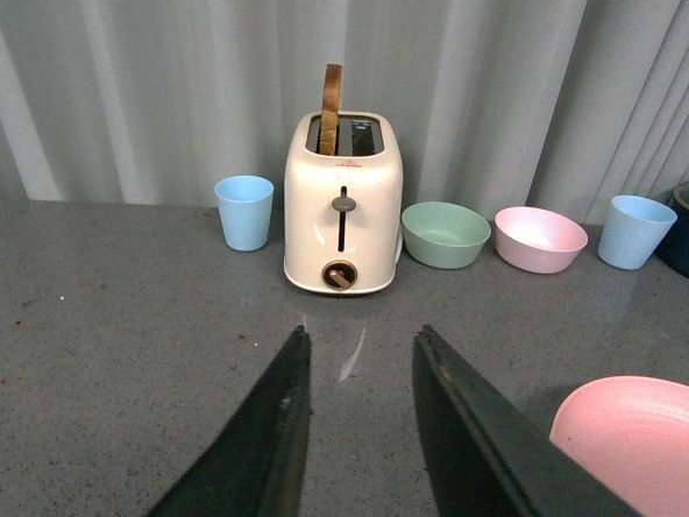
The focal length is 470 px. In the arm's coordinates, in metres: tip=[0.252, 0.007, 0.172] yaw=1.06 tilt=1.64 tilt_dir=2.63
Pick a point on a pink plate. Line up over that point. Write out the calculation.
Pink plate: at (632, 440)
Where the gripper would land: below the image
Offset right in the image ≈ 0.271 m
Offset up in the image ≈ 0.196 m
Image right, in the arm's axes = (cos(yaw), sin(yaw)) = (cos(1.06), sin(1.06)) = (0.489, 0.872)
Image up, in the arm's axes = (-sin(yaw), cos(yaw)) = (-0.872, 0.489)
Move = offset right * image right + offset up * image up = 0.271 * (0.489, 0.872) + 0.196 * (-0.872, 0.489) = (-0.038, 0.332) m
New position = tip + move = (0.252, 0.007) + (-0.038, 0.332) = (0.214, 0.339) m
Distance to move = sqrt((-0.038)^2 + 0.332^2) = 0.334 m
Lined up before the move (within 0.02 m)? 0.334 >= 0.02, so no
